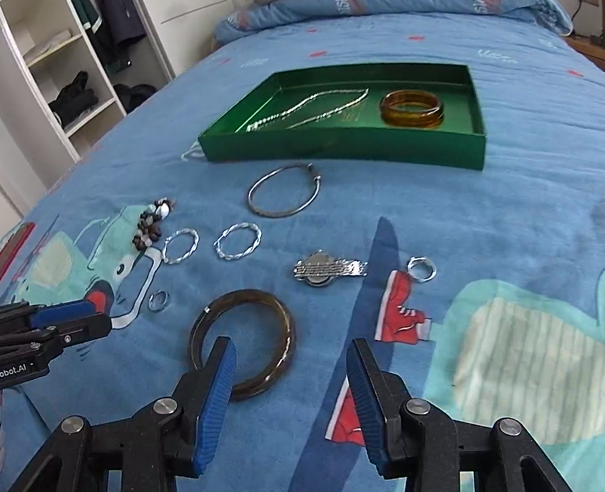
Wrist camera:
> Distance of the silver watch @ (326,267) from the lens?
approx. 8.2 inches
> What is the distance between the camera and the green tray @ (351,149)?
approx. 11.2 inches
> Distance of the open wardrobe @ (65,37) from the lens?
approx. 34.8 inches
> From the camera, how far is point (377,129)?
approx. 10.2 inches
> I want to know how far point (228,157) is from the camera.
approx. 13.8 inches
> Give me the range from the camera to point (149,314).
approx. 9.5 inches
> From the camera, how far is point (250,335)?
approx. 7.9 inches
